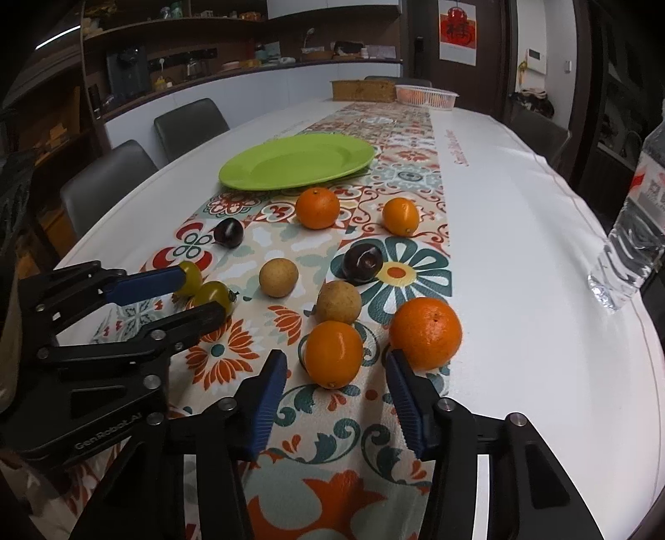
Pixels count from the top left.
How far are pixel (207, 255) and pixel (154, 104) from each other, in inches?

43.4 inches

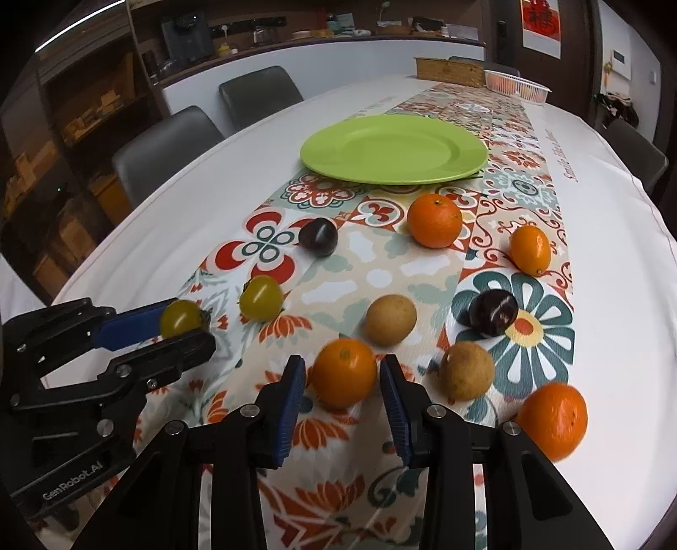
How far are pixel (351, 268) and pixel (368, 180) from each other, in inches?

3.4 inches

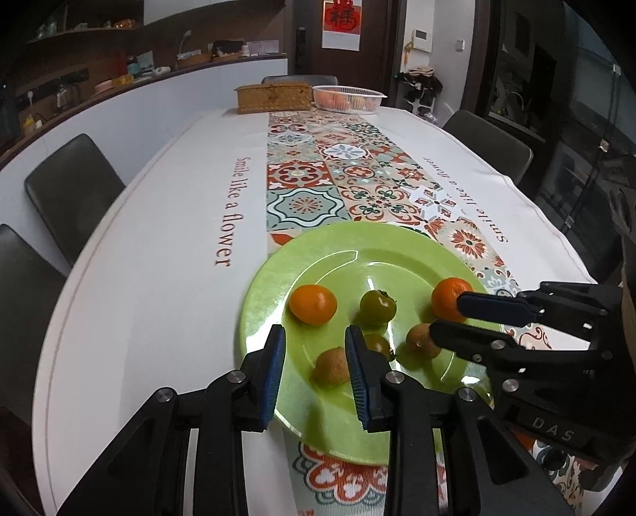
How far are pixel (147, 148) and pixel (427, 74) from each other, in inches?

82.0 inches

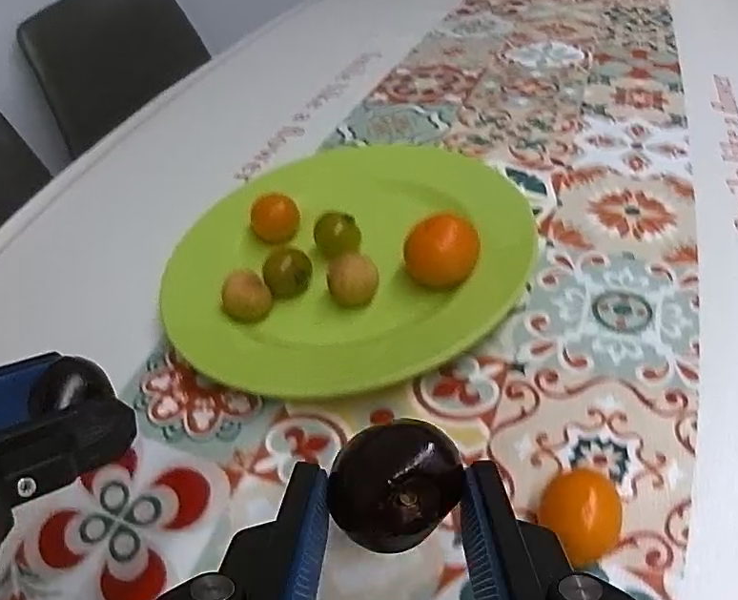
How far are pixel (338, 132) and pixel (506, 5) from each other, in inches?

15.8 inches

